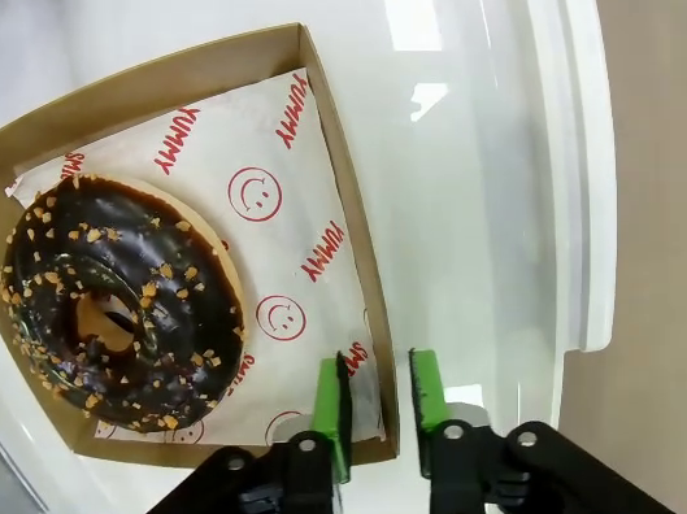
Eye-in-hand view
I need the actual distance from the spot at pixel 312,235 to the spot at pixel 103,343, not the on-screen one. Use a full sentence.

A string stretched from the spot at pixel 312,235 to the spot at pixel 103,343 would measure 0.081 m.

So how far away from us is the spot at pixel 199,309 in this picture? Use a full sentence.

From the viewpoint of this photo, the spot at pixel 199,309 is 0.132 m away.

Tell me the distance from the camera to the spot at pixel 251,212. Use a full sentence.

In this image, the depth of the spot at pixel 251,212 is roughly 0.147 m.

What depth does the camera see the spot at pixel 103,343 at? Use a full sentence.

The z-distance from the camera to the spot at pixel 103,343 is 0.145 m.

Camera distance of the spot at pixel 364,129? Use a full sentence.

The distance between the lens and the spot at pixel 364,129 is 0.134 m.

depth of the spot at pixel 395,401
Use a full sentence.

The range from the camera to the spot at pixel 395,401 is 0.148 m.

